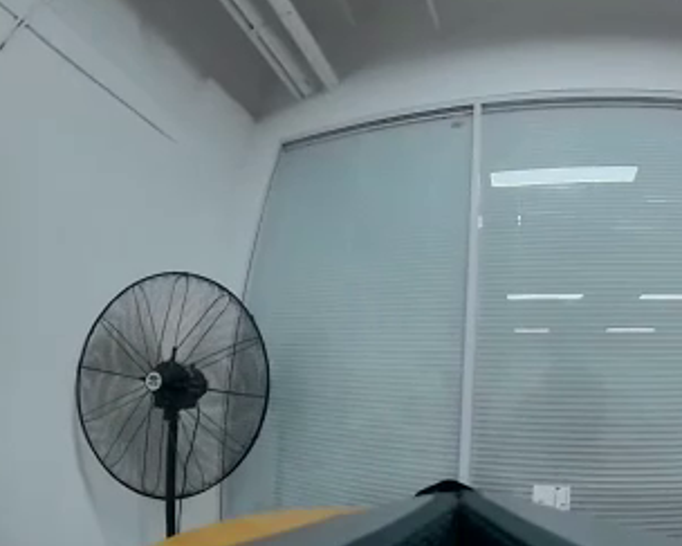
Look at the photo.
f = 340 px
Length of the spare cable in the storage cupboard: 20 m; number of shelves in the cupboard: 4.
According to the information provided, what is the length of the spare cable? 20 m
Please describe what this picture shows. The picture shows a black fan on a pole beside a white wall and large glass panels with horizontal lines, with grey and yellow-orange shapes along the bottom edge.
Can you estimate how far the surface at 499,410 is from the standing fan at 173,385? 110.9 cm
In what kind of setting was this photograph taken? An indoor room
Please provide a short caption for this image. Black fan beside glass panels
